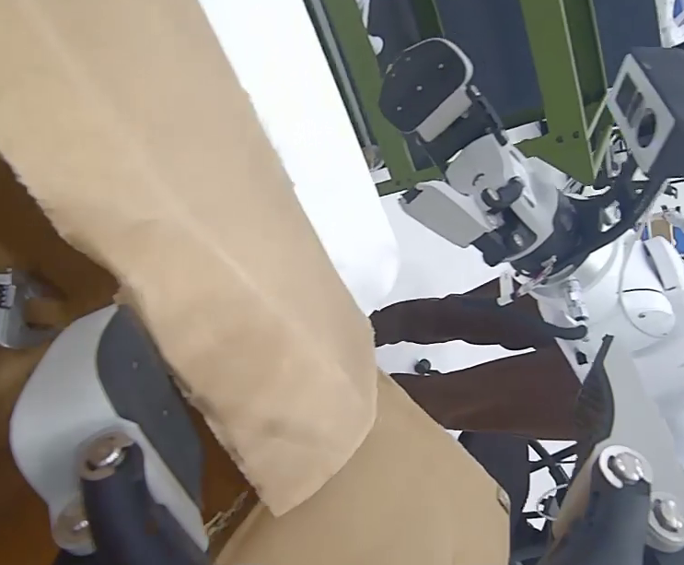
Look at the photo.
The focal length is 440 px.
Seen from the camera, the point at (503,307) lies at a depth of 39.0 inches.
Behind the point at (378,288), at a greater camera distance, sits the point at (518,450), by 29.7 inches.
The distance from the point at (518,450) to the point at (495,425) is 19.7 inches.
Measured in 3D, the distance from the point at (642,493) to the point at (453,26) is 45.0 inches.
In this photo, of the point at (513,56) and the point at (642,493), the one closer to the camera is the point at (642,493).
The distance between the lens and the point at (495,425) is 34.8 inches.
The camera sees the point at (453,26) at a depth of 39.8 inches.
